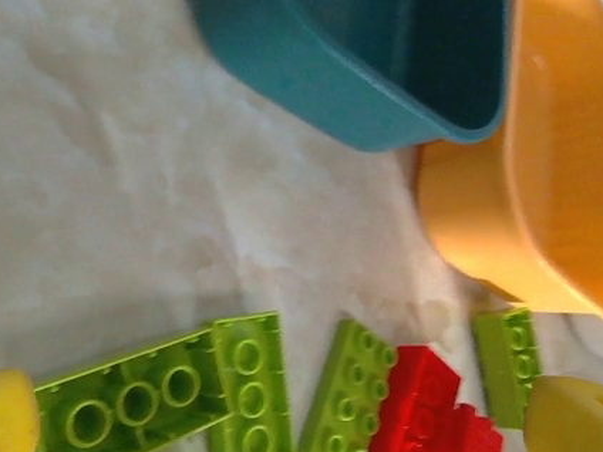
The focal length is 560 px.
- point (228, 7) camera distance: 21.2 cm.
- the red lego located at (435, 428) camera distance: 26.8 cm.
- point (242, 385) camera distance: 21.3 cm.
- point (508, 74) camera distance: 28.4 cm.
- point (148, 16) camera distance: 22.7 cm.
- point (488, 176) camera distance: 27.6 cm.
